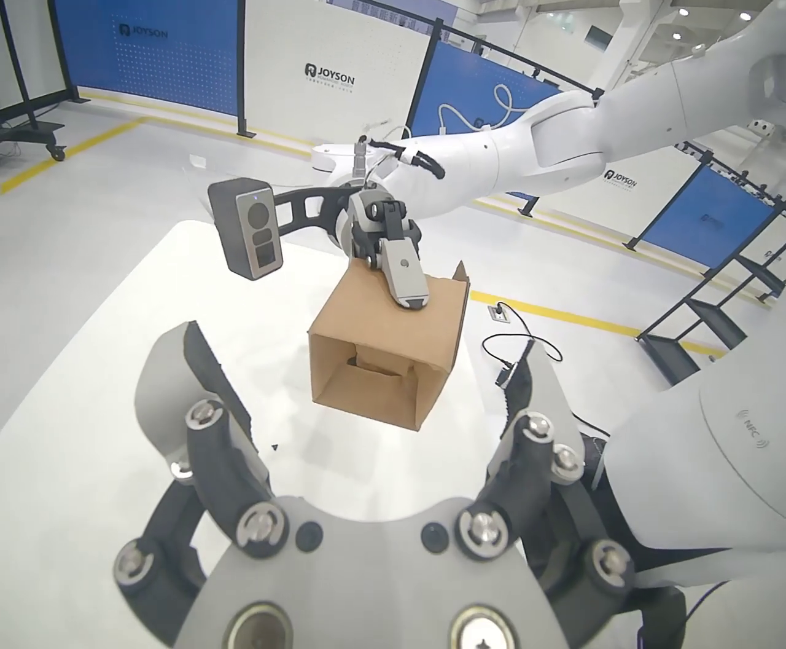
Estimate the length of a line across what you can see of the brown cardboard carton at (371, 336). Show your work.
Actual size ≈ 7.8 cm
Edges: (314, 320), (453, 359)
Size in pixels = sqrt((453 - 314)^2 + (359 - 320)^2) = 144 px
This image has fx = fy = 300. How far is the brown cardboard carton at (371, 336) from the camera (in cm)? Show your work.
Distance = focal length * actual size / size in pixels = 300 * 7.8 / 144 = 16.2 cm
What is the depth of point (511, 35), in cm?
332.5
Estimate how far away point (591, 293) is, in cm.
216.9
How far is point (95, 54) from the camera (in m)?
2.048
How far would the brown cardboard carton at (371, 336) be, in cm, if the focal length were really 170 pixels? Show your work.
Distance = focal length * actual size / size in pixels = 170 * 7.8 / 144 = 9.2 cm
